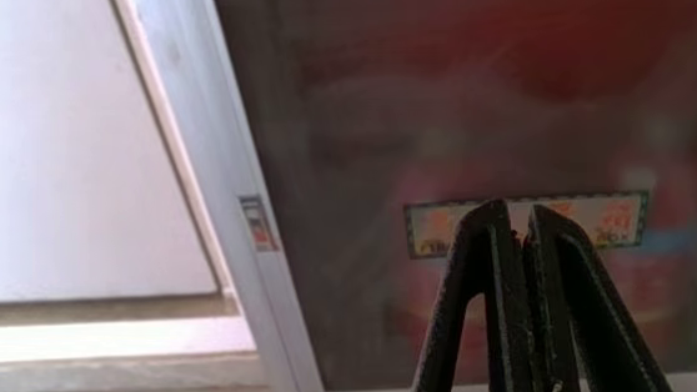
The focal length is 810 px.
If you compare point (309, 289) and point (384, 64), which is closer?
point (384, 64)

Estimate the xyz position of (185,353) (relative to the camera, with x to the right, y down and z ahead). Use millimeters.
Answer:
(-277, 274, 1435)

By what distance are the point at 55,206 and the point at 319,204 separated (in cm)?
52.1

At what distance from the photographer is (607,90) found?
0.799 m

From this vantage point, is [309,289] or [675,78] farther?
[309,289]

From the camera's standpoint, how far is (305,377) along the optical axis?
1.149 meters

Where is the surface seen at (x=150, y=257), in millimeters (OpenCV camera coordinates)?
(-308, 100, 1330)

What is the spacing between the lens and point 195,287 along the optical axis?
1.371 m

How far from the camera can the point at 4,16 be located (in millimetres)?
1060

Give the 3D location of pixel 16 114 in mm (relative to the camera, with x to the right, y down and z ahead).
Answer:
(-437, -107, 1160)

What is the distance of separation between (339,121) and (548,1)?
24.3cm

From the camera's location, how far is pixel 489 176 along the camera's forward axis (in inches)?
34.81

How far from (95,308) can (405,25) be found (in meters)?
0.861

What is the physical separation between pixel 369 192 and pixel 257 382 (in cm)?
67.1

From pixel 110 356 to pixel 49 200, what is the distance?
1.096ft

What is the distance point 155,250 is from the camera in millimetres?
1316

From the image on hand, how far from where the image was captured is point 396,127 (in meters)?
0.850

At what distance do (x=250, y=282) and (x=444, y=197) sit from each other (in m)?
0.273

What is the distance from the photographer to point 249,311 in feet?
3.466

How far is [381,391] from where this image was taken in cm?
116.4
